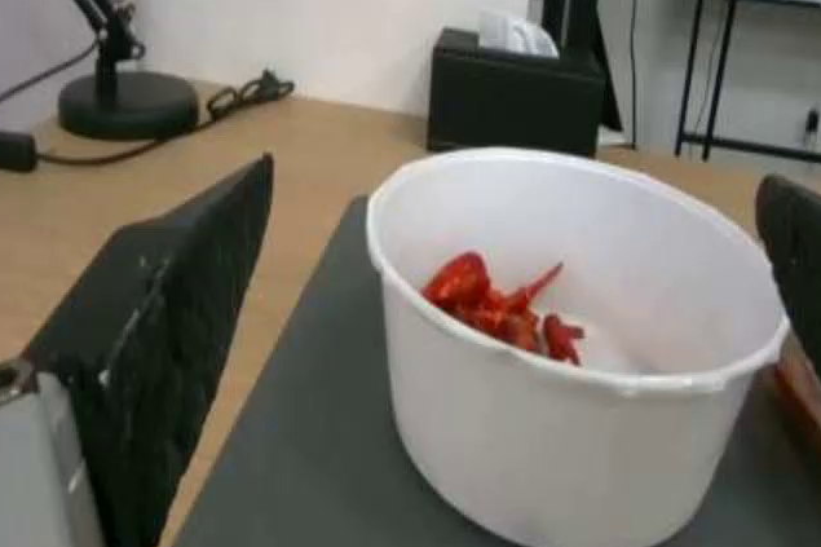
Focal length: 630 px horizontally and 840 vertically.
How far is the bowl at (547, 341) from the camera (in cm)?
27.6
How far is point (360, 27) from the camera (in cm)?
82.4
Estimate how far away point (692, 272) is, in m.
0.391
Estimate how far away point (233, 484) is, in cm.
30.5
